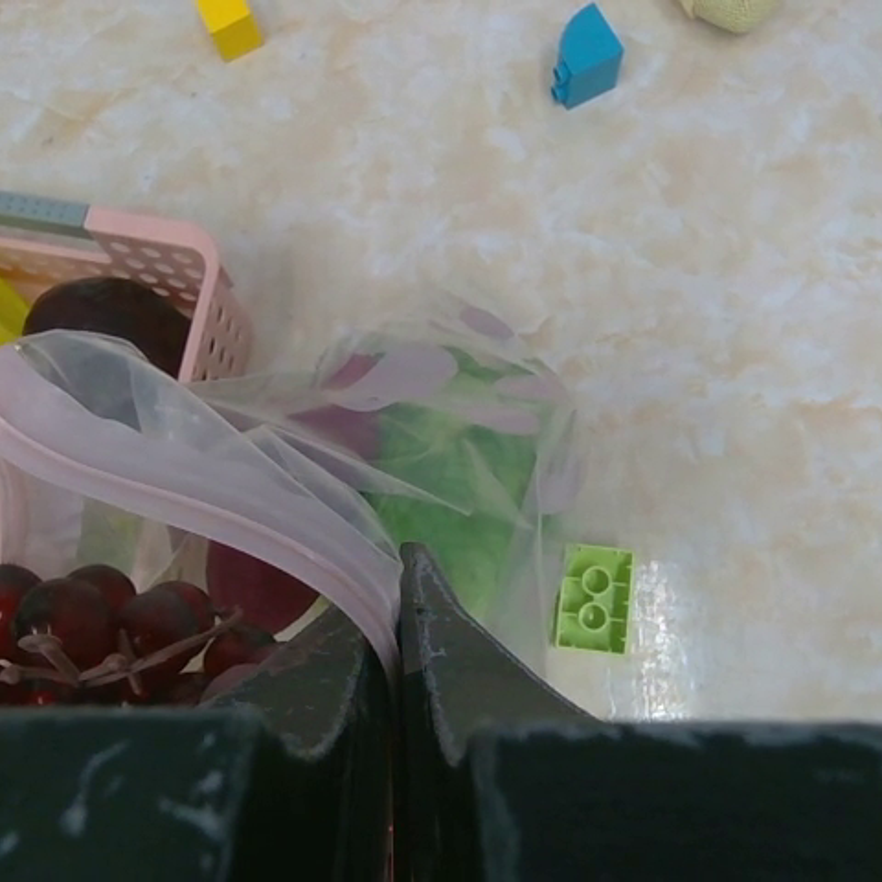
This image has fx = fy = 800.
From which side should air be blown at the green block at x=592, y=598 to move it toward the photo's middle, left or right?
[a] left [b] right
b
Which side, right or left, should the arm veer to avoid clipping the green block at x=592, y=598?
[a] left [b] right
a
Starting a slow upward pan at the bottom of the picture, which would a viewer see before the other: the green block at x=592, y=598 or the blue block at x=587, y=52?
[a] the blue block [b] the green block
b
